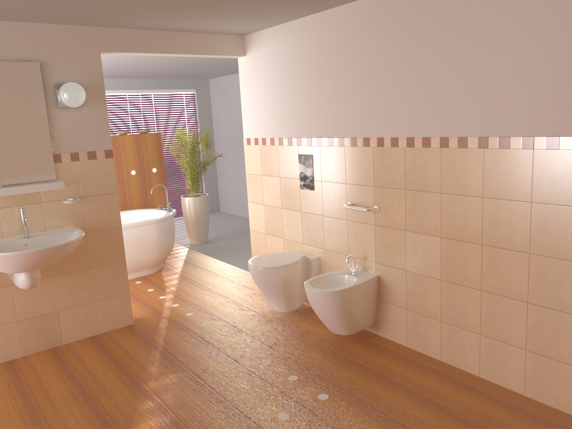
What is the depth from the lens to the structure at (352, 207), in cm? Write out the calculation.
Edge pixels: (344, 204), (378, 209)
Physical span across the line of sight: about 23.9 cm
Apparent span = sqrt((378 - 344)^2 + (209 - 204)^2) = 34 px
Focal length: about 500 px
Distance from the camera = focal length * physical span / apparent span = 500 * 23.9 / 34 = 351.5 cm
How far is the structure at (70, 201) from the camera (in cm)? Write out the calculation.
Edge pixels: (62, 201), (79, 200)
Physical span across the line of sight: about 12.7 cm
Apparent span = sqrt((79 - 62)^2 + (201 - 200)^2) = 17 px
Distance from the camera = focal length * physical span / apparent span = 500 * 12.7 / 17 = 373.5 cm
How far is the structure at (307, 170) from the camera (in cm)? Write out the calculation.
Edge pixels: (305, 154), (307, 189)
Physical span across the line of sight: about 27.7 cm
Apparent span = sqrt((307 - 305)^2 + (189 - 154)^2) = 35 px
Distance from the camera = focal length * physical span / apparent span = 500 * 27.7 / 35 = 395.7 cm
